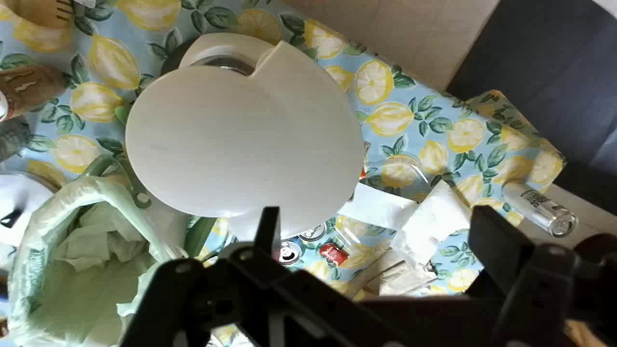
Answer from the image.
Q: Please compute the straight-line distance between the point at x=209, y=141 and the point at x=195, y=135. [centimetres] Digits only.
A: 1.4
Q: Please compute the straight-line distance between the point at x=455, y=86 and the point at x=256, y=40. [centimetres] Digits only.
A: 103.2
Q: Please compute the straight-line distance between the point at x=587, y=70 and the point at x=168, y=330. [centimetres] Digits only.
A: 177.7
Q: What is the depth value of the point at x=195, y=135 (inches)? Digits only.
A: 13.1
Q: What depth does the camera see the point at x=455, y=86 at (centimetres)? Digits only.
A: 136.3
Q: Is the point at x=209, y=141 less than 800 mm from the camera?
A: yes
